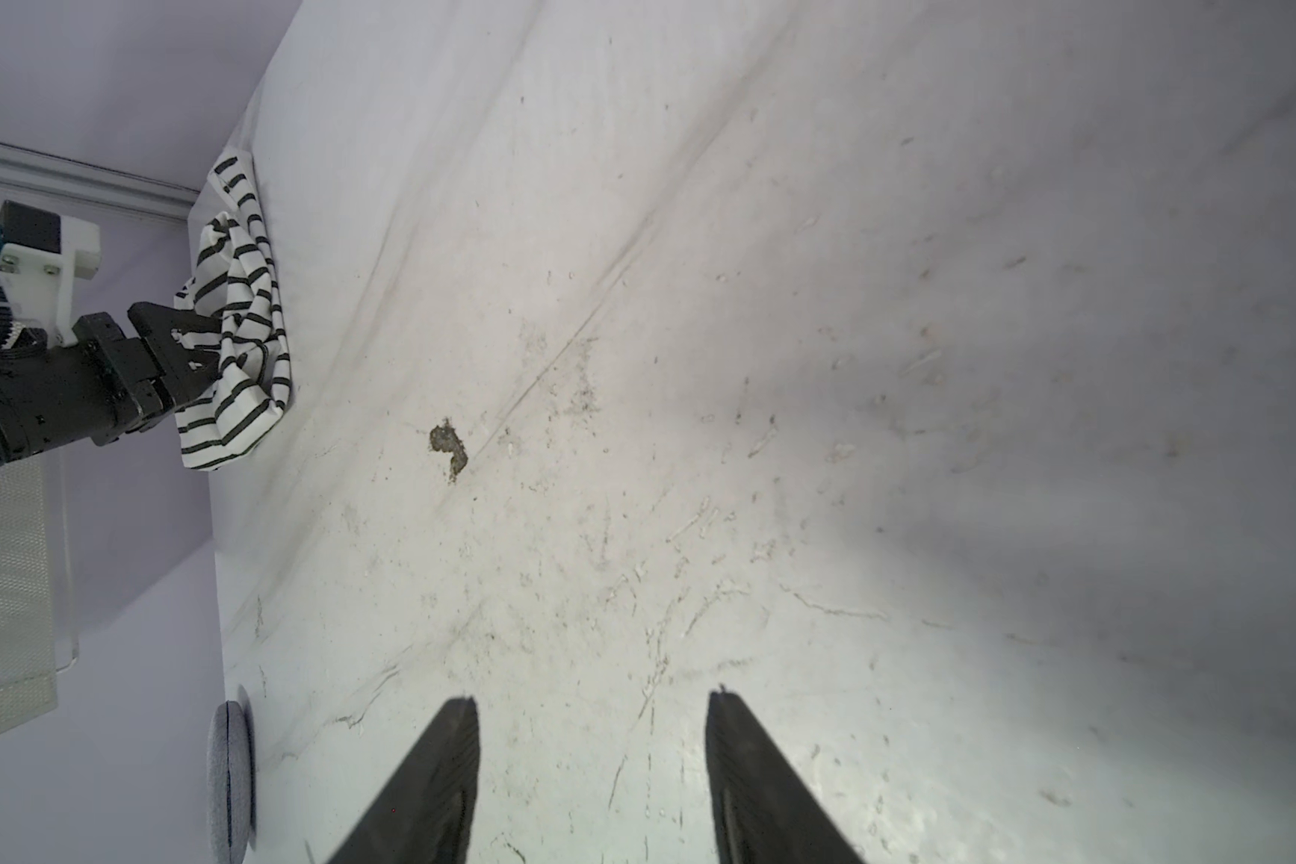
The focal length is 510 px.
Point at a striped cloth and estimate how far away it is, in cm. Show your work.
Position in the image: (229, 290)
Endpoints: (230, 148), (234, 458)
Size in pixels = √((234 − 230)² + (458 − 148)²) = 310 px
True size ≈ 25.4 cm
Distance = focal length × true size ÷ size in pixels = 510 × 25.4 ÷ 310 = 41.8 cm
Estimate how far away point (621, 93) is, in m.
0.157
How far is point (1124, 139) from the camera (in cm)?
8.6
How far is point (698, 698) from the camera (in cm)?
14.8
